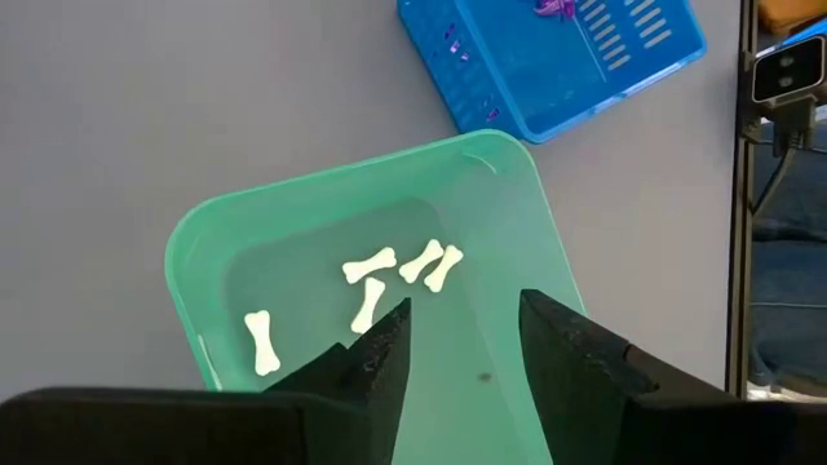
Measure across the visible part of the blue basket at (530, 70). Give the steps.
Actual size: about 13.0 cm
Opposite edges: (429, 71), (673, 71)
Size in the image = 673 - 429 = 244 px
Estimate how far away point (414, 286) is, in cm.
20.8
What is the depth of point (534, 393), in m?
0.09
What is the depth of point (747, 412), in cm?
3.8
